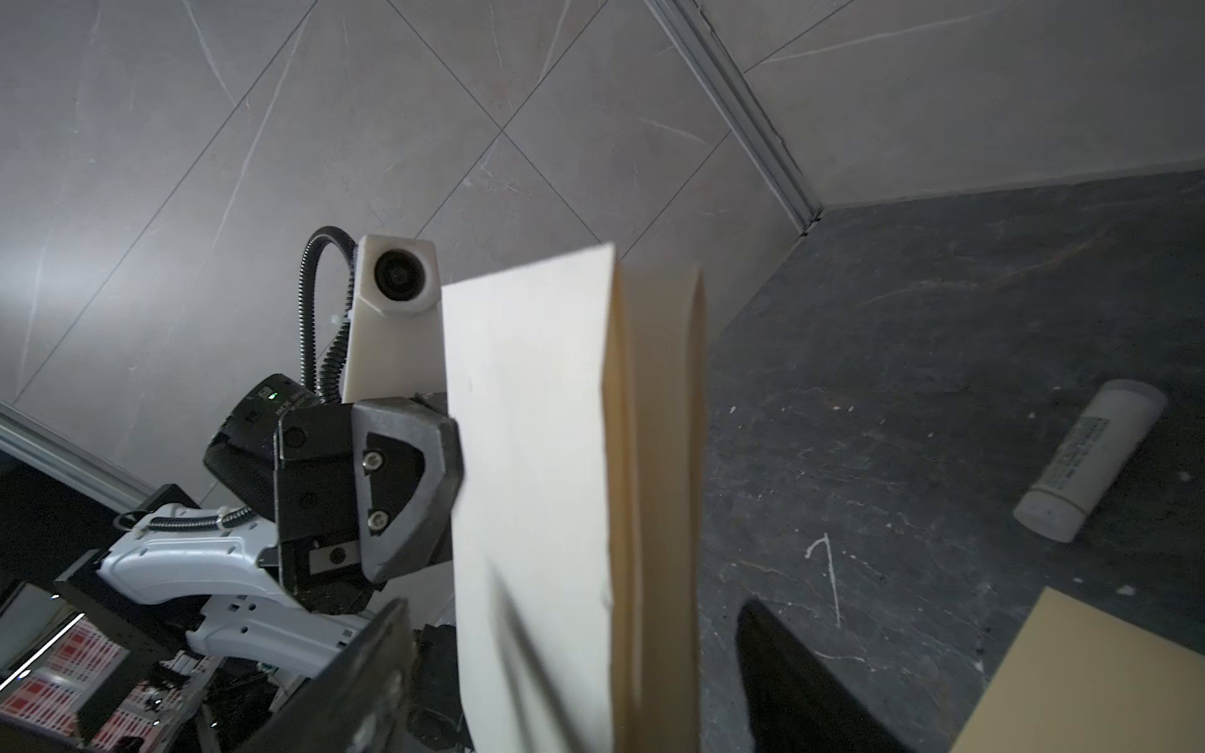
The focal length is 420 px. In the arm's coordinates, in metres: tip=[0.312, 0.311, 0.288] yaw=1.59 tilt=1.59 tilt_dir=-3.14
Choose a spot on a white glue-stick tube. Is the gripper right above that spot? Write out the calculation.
White glue-stick tube: pixel (1073, 492)
Where the gripper would land: below the picture
Error right in the picture ≈ 0.159 m
Error up in the picture ≈ 0.123 m
Picture right, in the arm's axes = (cos(yaw), sin(yaw)) = (cos(1.59), sin(1.59)) = (-0.019, 1.000)
Picture up, in the arm's axes = (-sin(yaw), cos(yaw)) = (-1.000, -0.019)
Move = error right · picture right + error up · picture up = 0.159 · (-0.019, 1.000) + 0.123 · (-1.000, -0.019) = (-0.126, 0.157) m
Goal = tip + move = (0.312, 0.311) + (-0.126, 0.157) = (0.186, 0.468) m
Distance to move = √((-0.126)² + 0.157²) = 0.201 m
Lined up (within 0.02 m)? 0.201 ≥ 0.02, so no
